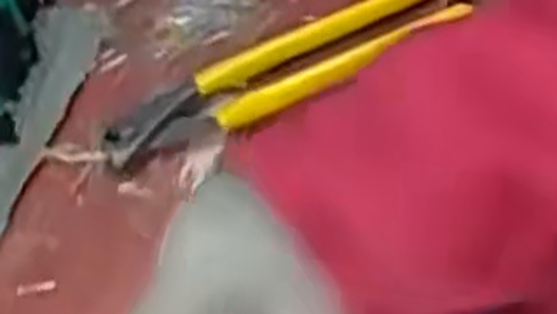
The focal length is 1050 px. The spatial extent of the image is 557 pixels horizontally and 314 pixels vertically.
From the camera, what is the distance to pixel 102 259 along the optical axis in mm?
500

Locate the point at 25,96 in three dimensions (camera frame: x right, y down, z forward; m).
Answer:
(-0.132, -0.031, 0.558)

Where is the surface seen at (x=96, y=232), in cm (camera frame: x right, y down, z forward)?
(-8.7, 3.7, 50.8)

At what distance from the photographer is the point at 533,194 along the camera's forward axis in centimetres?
33.0

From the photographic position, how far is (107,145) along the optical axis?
0.525 metres

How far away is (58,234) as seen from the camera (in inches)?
19.97

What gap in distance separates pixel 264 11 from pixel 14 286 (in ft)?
0.654

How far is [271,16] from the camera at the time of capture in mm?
571

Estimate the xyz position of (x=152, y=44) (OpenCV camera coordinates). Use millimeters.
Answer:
(-68, -61, 573)

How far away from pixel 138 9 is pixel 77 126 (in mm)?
80

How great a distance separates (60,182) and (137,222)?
0.156 feet

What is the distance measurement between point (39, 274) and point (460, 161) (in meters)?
0.245

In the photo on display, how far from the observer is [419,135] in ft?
1.057

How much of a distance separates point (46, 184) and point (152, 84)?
7.6 centimetres

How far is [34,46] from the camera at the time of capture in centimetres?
57.2

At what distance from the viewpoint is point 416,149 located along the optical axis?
323 millimetres

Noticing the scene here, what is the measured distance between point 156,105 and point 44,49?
0.084 meters

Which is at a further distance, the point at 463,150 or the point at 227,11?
the point at 227,11

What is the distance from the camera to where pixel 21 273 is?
49.5 cm
